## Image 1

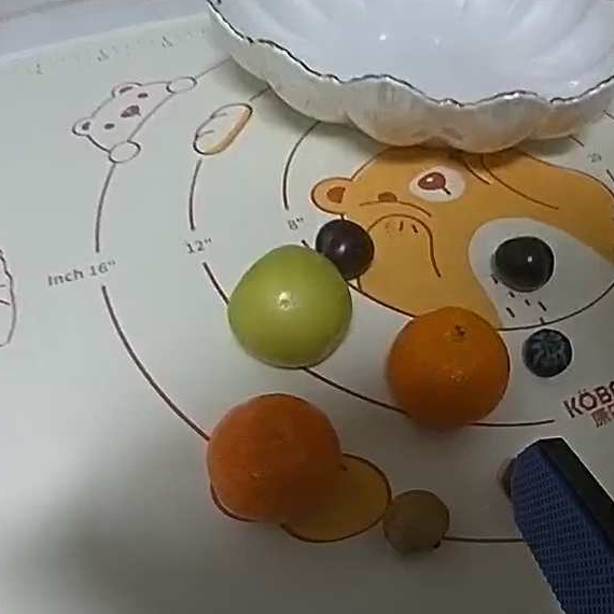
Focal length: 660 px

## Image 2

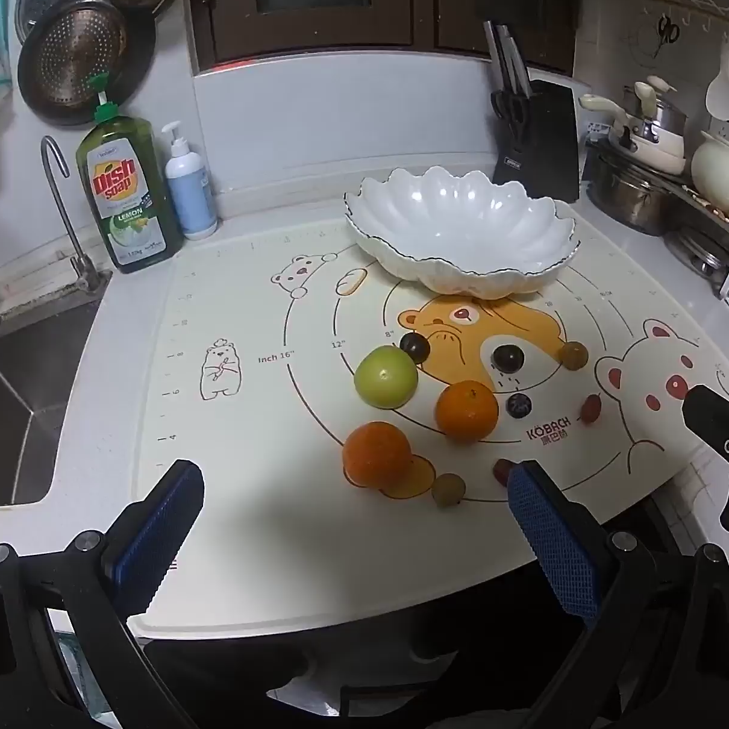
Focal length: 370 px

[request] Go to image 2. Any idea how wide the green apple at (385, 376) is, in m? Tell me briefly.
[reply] The green apple at (385, 376) is approximately 0.048 m in width.
